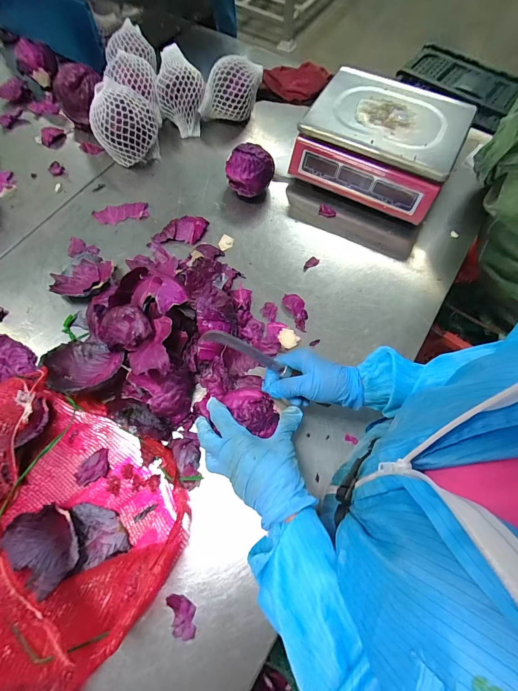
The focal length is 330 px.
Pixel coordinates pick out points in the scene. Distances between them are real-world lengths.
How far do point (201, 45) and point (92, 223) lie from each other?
2.433ft

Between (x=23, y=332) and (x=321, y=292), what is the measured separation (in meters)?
0.536

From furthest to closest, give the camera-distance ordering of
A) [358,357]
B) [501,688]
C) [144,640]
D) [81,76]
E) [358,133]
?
[81,76]
[358,133]
[358,357]
[144,640]
[501,688]

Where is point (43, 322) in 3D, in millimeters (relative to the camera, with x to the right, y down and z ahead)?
(-386, -41, 581)

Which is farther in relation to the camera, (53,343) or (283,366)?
(53,343)

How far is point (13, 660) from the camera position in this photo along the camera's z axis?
311 mm

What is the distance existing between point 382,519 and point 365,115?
71.5 centimetres

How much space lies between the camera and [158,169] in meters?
0.731

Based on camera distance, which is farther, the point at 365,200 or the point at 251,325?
the point at 365,200

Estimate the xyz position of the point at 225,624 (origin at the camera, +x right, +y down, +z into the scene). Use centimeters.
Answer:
(-4.2, 35.3, 41.2)

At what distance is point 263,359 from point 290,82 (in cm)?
78.6

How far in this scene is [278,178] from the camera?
71.1 cm

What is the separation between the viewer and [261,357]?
0.408 meters

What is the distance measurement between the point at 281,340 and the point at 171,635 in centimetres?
42.5

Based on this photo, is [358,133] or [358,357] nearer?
[358,357]

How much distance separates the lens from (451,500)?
0.170m

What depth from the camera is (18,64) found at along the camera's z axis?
2.546ft

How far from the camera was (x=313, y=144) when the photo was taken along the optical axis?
64.1 centimetres

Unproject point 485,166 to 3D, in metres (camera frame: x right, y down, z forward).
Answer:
(0.368, -0.291, 0.529)

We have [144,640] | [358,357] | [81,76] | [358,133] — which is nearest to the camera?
[144,640]

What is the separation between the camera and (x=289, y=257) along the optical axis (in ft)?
2.093

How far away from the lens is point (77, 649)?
1.077 ft

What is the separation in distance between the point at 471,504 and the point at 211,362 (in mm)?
426
